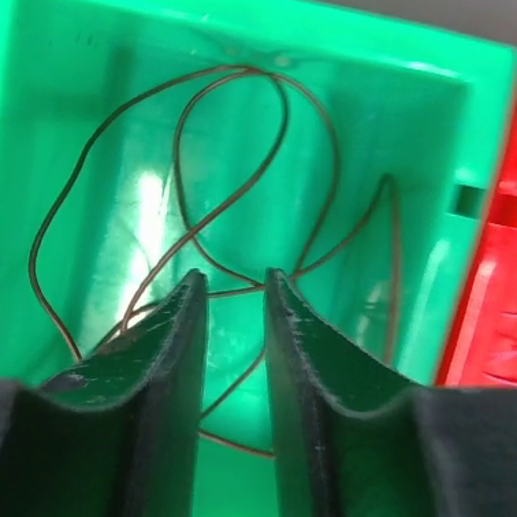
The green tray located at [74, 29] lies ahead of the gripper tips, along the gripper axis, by 4.3 cm.
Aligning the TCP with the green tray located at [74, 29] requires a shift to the left.
